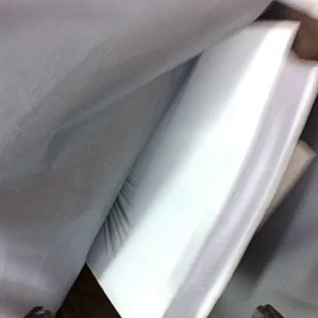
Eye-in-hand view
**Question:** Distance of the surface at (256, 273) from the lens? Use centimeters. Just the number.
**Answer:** 19.8

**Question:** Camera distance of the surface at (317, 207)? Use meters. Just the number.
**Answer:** 0.183

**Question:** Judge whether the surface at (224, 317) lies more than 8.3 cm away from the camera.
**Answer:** yes

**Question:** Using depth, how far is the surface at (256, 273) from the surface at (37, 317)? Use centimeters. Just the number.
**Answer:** 16.6

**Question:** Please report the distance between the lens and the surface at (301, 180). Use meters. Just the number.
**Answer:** 0.201

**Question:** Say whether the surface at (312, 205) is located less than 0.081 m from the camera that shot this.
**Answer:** no

